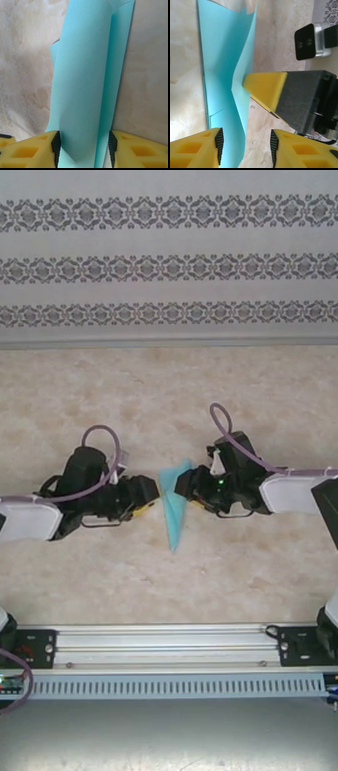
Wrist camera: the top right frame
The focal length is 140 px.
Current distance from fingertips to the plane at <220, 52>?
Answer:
The fingertips are 8.6 centimetres from the plane at <220, 52>.
